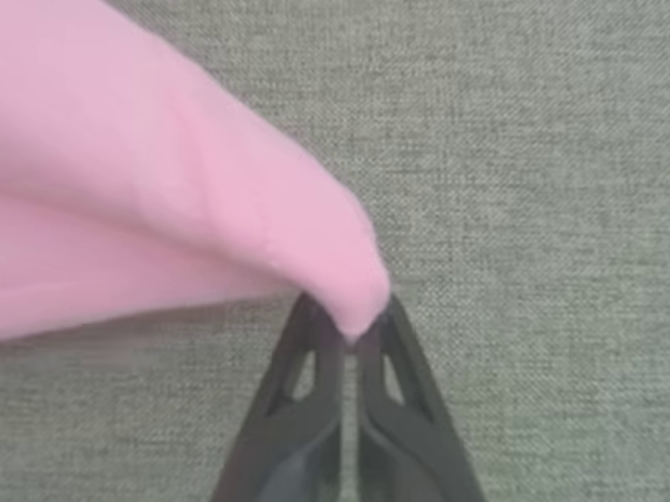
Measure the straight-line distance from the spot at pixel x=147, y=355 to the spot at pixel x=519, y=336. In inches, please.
about 2.6 inches

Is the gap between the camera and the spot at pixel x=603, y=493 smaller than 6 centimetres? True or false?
false

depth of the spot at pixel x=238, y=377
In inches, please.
about 5.1 inches

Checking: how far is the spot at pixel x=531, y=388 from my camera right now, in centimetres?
about 12.8 centimetres

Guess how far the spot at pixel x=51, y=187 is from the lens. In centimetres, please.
about 10.7 centimetres

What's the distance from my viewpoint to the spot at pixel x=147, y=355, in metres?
about 0.132 metres

